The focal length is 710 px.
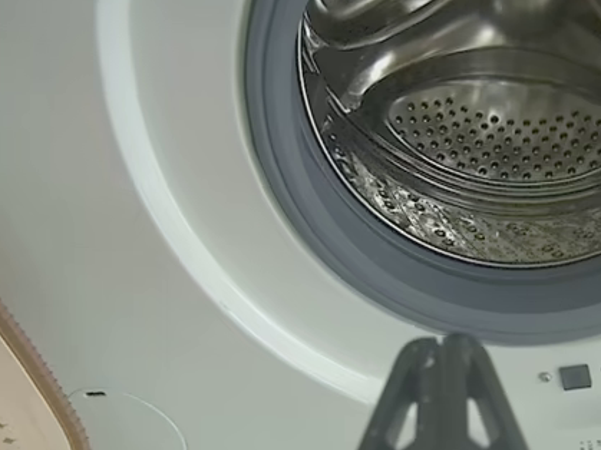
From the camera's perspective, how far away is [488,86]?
0.810m

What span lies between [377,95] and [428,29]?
0.333ft

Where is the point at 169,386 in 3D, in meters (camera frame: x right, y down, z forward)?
(-0.107, 0.134, 0.606)

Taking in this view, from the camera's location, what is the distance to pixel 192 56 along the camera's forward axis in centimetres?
47.0

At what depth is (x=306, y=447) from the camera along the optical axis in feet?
1.972

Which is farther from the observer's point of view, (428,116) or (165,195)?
(428,116)

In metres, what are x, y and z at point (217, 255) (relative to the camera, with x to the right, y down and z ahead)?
(-0.059, 0.024, 0.538)

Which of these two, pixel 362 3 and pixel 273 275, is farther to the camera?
pixel 362 3

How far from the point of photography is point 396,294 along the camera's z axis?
1.705ft

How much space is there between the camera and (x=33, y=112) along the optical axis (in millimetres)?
502

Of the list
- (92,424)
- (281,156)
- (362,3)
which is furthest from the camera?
(362,3)

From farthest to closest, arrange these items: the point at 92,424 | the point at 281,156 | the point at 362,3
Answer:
the point at 362,3 → the point at 92,424 → the point at 281,156

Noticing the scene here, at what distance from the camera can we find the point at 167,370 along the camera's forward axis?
59.5cm

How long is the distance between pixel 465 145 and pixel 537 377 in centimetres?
39.8

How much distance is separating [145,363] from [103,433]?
0.110m

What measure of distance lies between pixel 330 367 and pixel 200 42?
25.4 cm

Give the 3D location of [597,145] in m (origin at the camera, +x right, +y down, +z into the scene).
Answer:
(0.345, -0.097, 0.801)

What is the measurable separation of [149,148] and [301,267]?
0.128m

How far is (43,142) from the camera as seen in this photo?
512 millimetres

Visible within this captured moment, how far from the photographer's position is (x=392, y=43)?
32.48 inches

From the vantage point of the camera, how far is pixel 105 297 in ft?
1.872

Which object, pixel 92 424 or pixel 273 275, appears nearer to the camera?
pixel 273 275

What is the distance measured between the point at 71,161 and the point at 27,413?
6.99 inches
